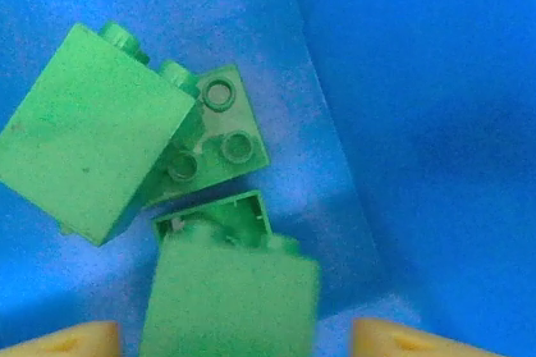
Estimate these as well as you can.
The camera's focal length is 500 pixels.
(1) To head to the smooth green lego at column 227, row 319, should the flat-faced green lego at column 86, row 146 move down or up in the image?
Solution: down
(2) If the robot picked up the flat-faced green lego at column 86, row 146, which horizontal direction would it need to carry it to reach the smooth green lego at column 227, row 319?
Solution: right
